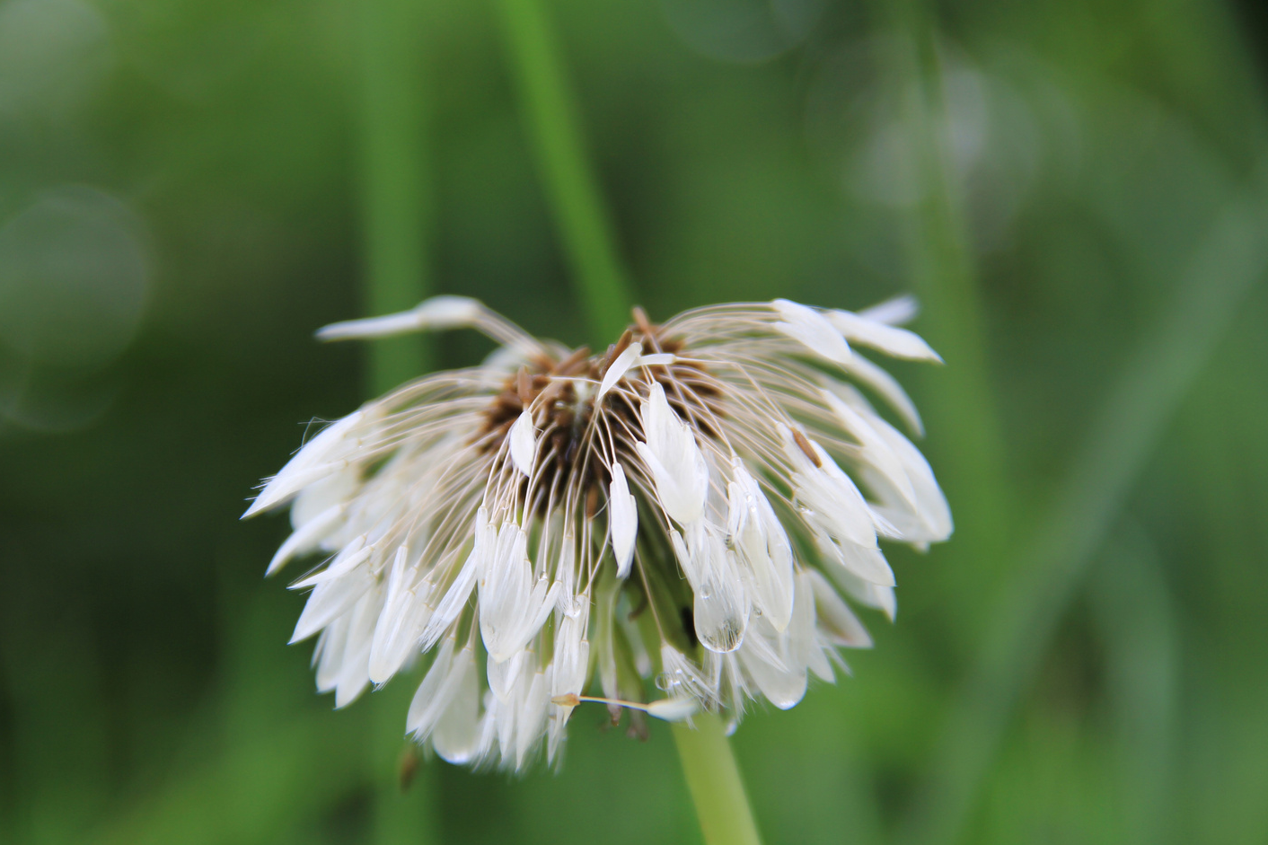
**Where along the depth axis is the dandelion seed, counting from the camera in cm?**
5.3 centimeters

